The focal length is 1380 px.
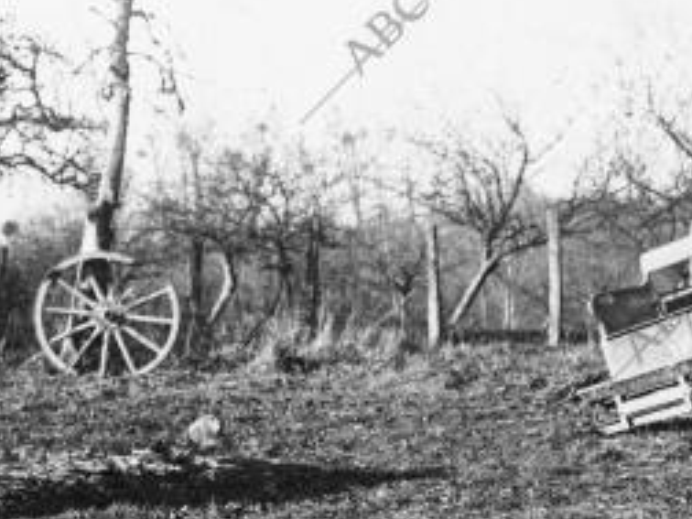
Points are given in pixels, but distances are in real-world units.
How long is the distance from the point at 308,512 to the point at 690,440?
3377 millimetres

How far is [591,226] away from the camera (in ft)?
63.8

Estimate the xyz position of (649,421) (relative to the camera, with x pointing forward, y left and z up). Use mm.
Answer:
(9877, -2103, -1121)

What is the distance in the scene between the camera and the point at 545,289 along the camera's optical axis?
79.1 ft

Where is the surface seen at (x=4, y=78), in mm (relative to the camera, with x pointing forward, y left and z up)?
(18486, 4651, 2460)

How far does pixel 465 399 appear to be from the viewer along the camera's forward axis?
40.2 ft

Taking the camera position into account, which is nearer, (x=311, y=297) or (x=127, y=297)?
(x=127, y=297)

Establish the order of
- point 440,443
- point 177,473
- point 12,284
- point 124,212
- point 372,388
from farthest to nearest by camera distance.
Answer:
point 124,212 → point 12,284 → point 372,388 → point 440,443 → point 177,473

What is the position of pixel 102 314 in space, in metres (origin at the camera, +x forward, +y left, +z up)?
(15.18, 2.68, -0.61)

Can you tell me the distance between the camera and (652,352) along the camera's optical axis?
10084 millimetres

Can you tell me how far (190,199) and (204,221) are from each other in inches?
43.7

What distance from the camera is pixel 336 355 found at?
50.2 feet

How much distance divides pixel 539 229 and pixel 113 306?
7027mm

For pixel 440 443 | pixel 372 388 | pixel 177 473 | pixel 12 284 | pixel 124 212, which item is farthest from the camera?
pixel 124 212

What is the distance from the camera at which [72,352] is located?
50.7 feet

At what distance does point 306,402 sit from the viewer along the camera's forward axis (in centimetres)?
1237

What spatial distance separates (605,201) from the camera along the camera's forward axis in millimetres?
18895

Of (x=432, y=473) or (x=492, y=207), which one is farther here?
(x=492, y=207)

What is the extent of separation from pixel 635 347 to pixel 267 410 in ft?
10.8

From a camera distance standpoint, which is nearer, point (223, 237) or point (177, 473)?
point (177, 473)

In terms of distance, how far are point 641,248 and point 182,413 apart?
385 inches

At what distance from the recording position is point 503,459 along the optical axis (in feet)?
30.1

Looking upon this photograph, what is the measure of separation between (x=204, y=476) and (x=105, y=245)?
10.1m
